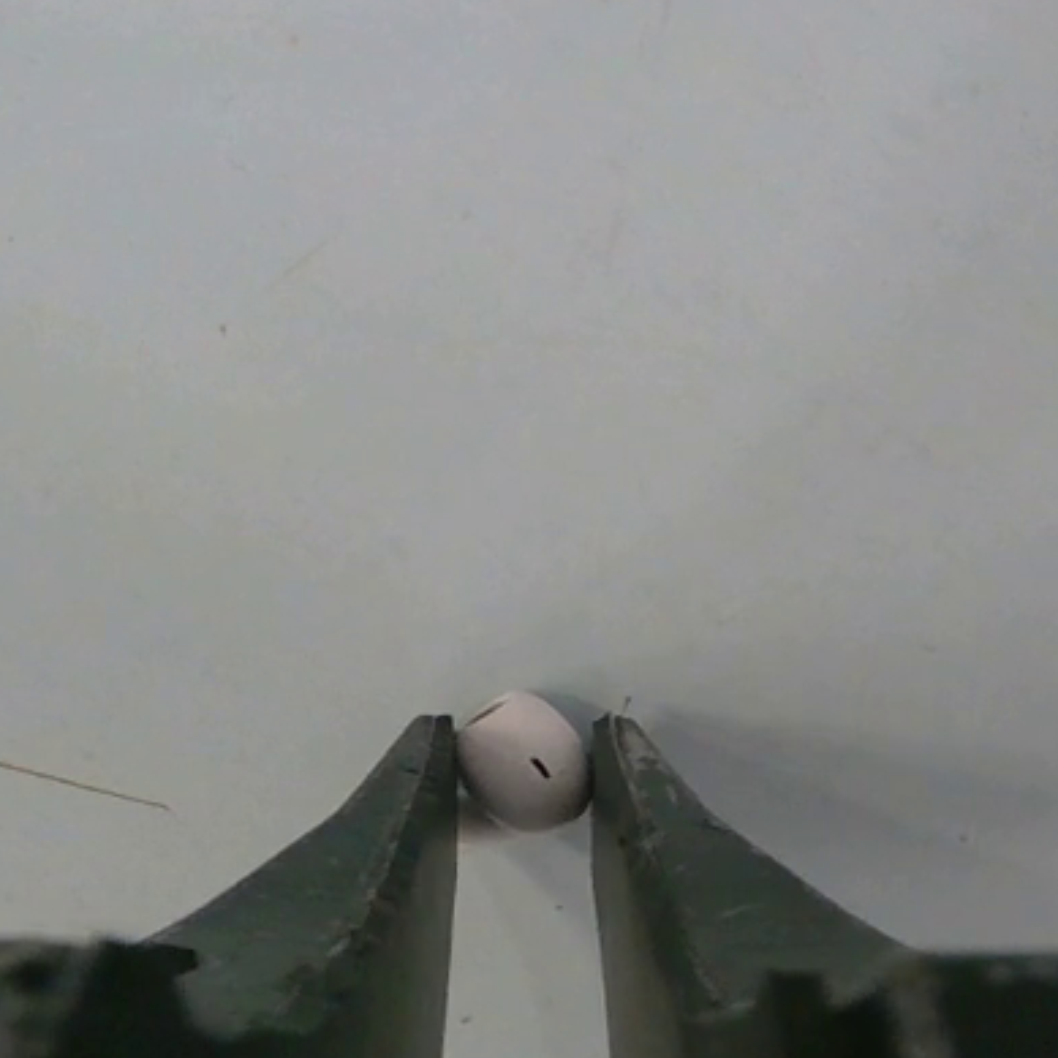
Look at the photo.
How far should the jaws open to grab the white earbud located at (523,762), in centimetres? Probably around 1.8 cm.
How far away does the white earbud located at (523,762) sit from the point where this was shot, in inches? Its depth is about 5.8 in.
